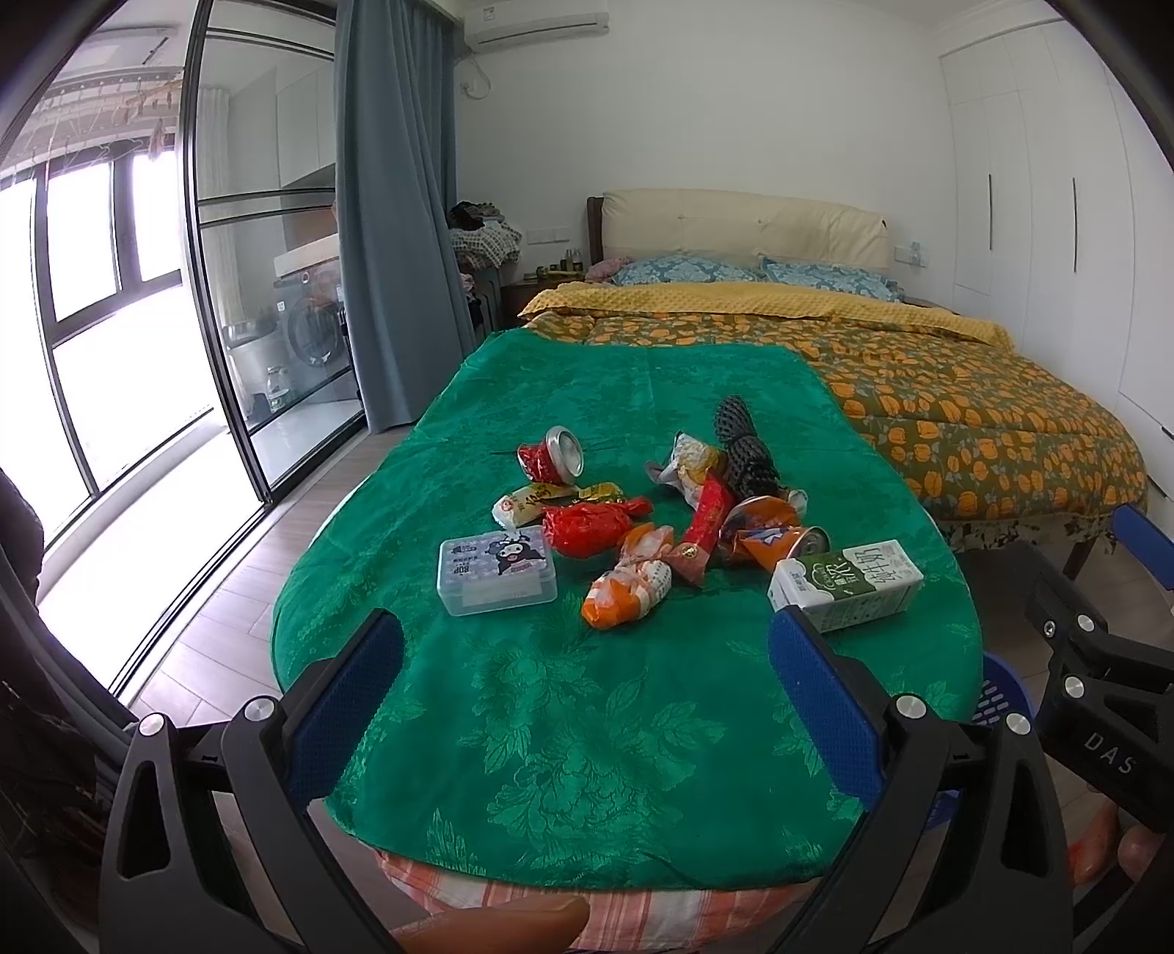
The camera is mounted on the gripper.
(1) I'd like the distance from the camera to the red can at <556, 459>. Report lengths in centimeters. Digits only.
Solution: 42.5
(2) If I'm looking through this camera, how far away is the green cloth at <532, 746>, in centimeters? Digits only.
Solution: 23.3
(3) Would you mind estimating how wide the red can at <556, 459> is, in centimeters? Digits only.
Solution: 5.0
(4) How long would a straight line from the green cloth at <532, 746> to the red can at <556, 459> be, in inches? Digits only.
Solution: 10.4
